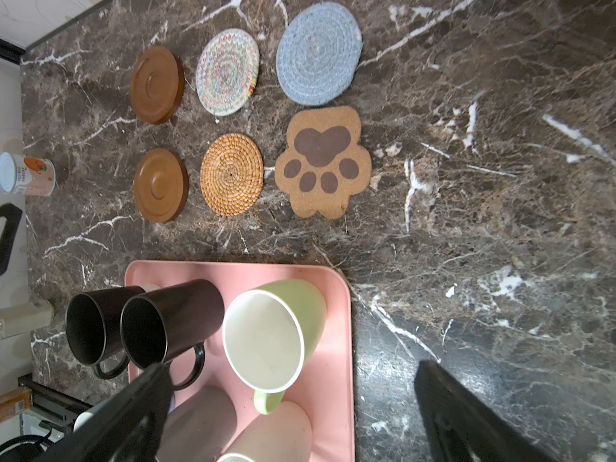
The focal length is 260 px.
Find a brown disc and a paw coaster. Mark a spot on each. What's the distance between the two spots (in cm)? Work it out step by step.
Brown disc: pixel (156, 84), depth ~ 40.7 cm
Paw coaster: pixel (323, 166), depth ~ 30.1 cm
Difference across the image ~ 29.0 cm
Depth difference = 40.7 - 30.1 = 10.6 cm
Total distance = sqrt(difference across the image**2 + depth difference**2) = sqrt(29.0**2 + 10.6**2) = 30.9 cm
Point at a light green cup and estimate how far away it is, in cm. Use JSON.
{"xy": [274, 316], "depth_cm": 28.6}
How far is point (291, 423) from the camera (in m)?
0.29
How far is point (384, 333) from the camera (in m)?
0.28
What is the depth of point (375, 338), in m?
0.29
